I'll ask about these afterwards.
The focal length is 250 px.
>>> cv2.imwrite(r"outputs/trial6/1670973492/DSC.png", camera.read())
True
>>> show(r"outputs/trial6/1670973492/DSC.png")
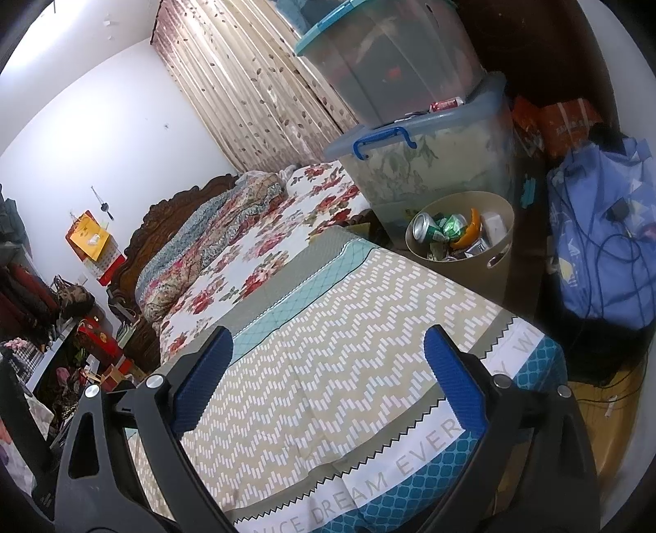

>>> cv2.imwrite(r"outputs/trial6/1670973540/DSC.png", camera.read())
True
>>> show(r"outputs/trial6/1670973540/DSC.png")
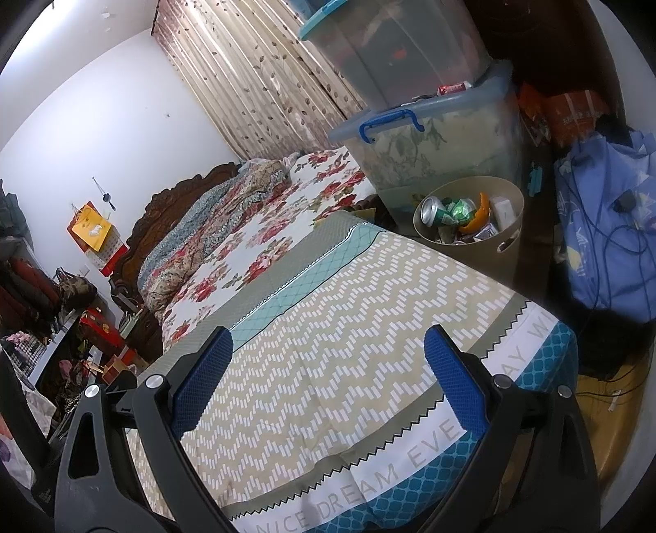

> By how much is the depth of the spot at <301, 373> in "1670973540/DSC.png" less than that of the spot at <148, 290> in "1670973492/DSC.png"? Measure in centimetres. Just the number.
119
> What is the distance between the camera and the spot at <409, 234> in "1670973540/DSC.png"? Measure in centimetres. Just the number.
77
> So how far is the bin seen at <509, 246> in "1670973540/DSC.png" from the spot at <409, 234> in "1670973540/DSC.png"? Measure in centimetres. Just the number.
44
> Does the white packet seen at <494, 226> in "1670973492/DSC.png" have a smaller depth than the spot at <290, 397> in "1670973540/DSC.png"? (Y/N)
N
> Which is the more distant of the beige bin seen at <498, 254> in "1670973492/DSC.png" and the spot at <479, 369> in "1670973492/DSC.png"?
beige bin seen at <498, 254> in "1670973492/DSC.png"
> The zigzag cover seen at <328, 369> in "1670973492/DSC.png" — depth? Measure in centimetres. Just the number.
31
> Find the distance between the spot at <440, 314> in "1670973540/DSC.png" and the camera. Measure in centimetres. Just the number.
27
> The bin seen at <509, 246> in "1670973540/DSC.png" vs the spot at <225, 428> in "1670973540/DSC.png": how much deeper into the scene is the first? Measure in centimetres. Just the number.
5
